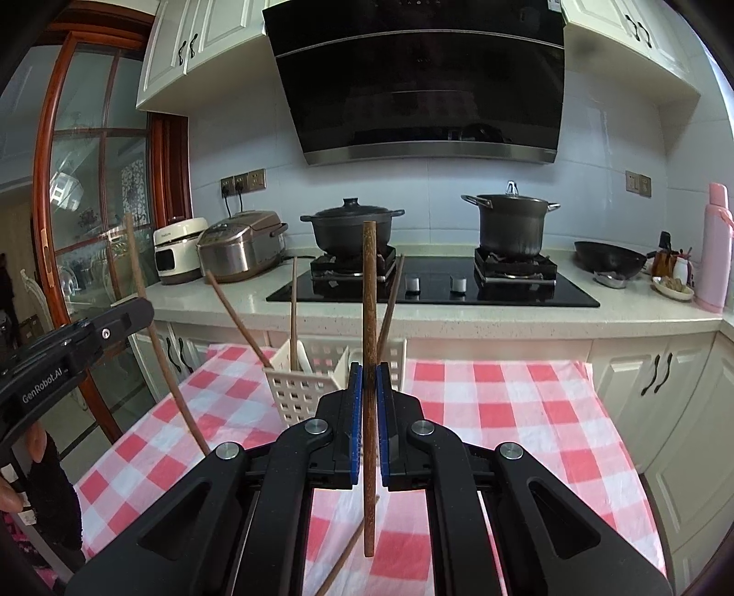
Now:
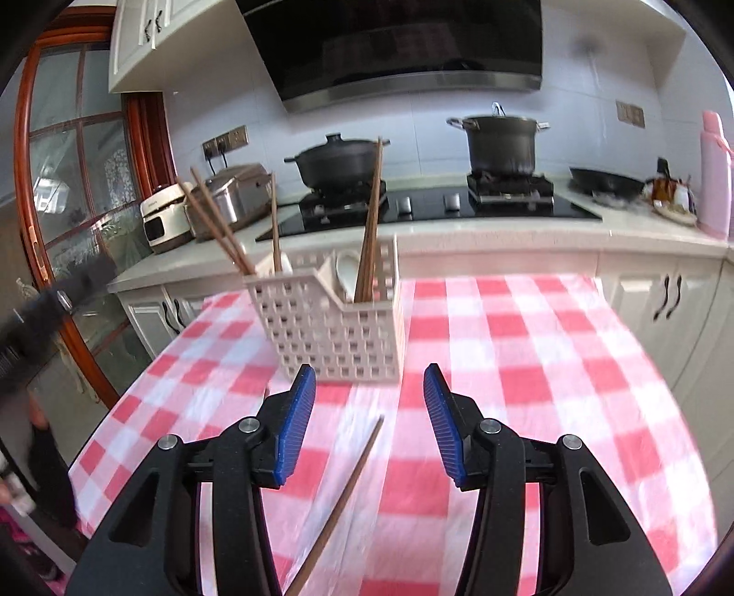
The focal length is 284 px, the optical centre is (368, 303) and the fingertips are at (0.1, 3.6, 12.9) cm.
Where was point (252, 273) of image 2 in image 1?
[272, 364]
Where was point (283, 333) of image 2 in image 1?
[295, 416]
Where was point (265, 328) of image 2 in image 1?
[276, 403]
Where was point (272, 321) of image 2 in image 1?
[287, 406]
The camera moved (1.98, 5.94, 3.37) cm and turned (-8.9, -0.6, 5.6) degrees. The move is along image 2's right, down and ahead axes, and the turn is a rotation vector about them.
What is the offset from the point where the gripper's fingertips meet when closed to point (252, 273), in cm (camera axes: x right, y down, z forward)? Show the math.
Same point in image 1: (272, 364)
Lens distortion: too large to triangulate
Depth by eye ≈ 26.4 cm
Right of the camera ≈ -11.6 cm
Down from the camera ≈ -3.0 cm
From the fingertips = (right, down, depth) - fingertips = (-11.6, -3.0, 26.4) - (0.1, 3.6, 12.9) = (-11.7, -6.6, 13.5) cm
Between the fingers? no
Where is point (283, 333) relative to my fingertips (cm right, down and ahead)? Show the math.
Same point in image 1: (295, 416)
Lens distortion: too large to triangulate
Depth by eye ≈ 29.0 cm
Right of the camera ≈ -9.0 cm
Down from the camera ≈ 3.1 cm
From the fingertips = (right, down, depth) - fingertips = (-9.0, 3.1, 29.0) - (0.1, 3.6, 12.9) = (-9.1, -0.5, 16.1) cm
Between the fingers? no
